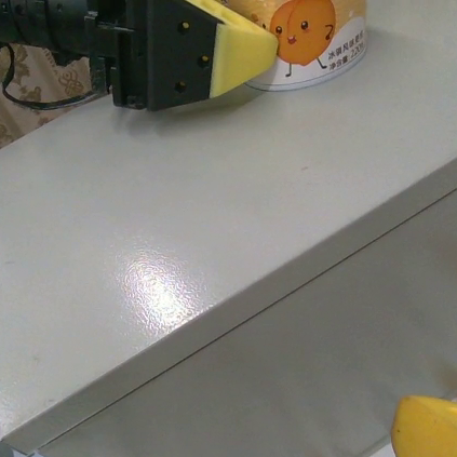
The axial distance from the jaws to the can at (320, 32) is 16.7 centimeters.
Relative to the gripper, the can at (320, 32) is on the right.
